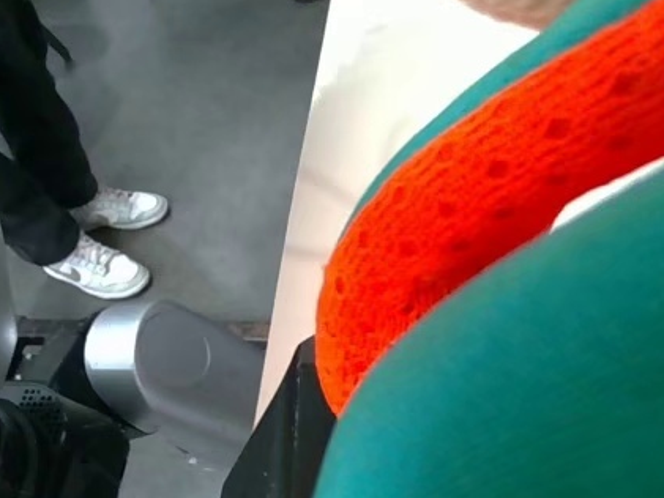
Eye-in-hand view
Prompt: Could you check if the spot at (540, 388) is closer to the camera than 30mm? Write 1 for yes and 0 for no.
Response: 0

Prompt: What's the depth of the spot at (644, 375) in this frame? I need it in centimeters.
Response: It's about 5.5cm away.

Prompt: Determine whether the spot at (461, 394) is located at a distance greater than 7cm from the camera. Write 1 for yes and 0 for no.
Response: 0

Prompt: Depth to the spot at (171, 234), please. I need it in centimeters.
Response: About 111.7cm.

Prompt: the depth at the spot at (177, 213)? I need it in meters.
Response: It's 1.143m away.

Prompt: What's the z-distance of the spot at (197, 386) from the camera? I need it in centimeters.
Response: Estimated at 38.9cm.

